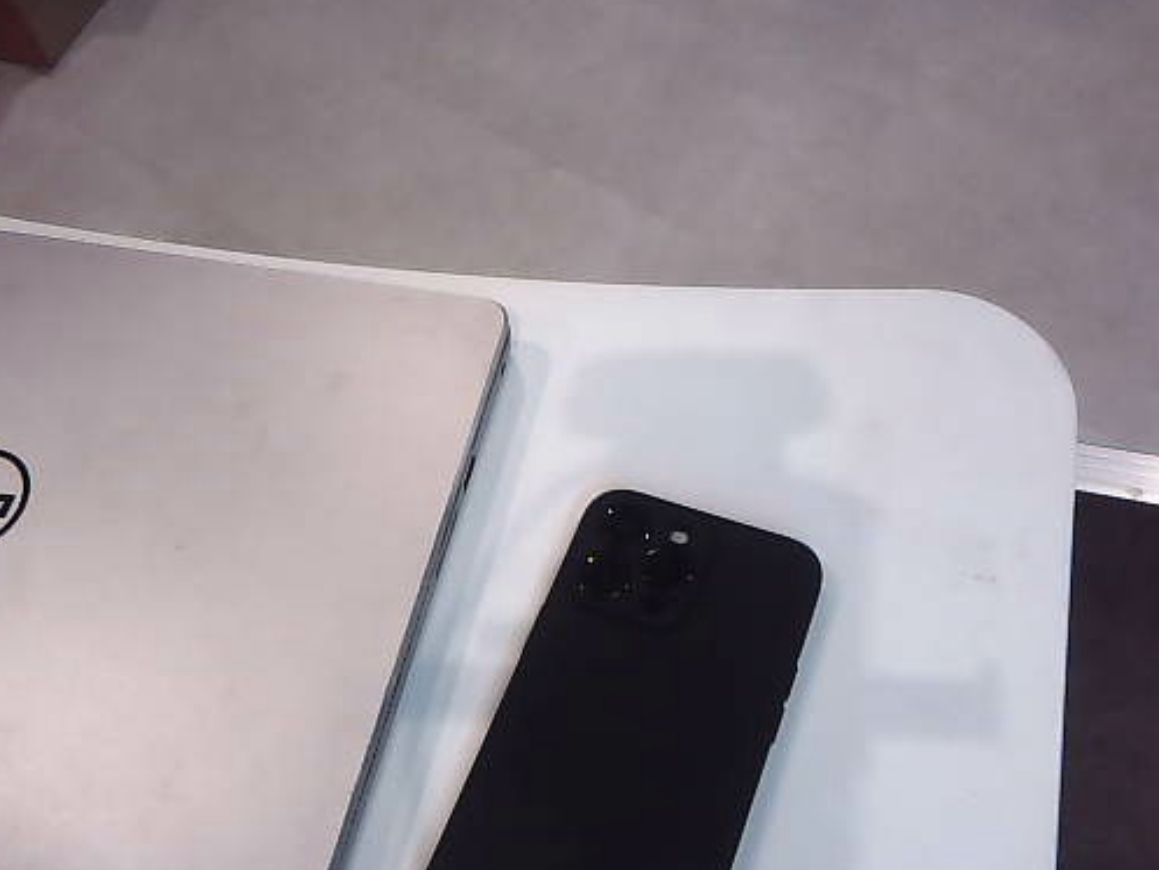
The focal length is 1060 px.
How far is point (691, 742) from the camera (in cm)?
31.2
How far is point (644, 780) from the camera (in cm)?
30.9
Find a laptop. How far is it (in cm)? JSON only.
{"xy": [122, 500], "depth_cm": 35.8}
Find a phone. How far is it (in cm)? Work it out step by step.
Location: (584, 854)
Endpoints: (490, 730), (747, 815)
Apparent size = sqrt((747 - 490)^2 + (815 - 730)^2) = 271 px
Actual size: about 7.9 cm
Depth = focal length * actual size / apparent size = 1060 * 7.9 / 271 = 30.9 cm
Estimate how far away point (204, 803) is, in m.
0.310
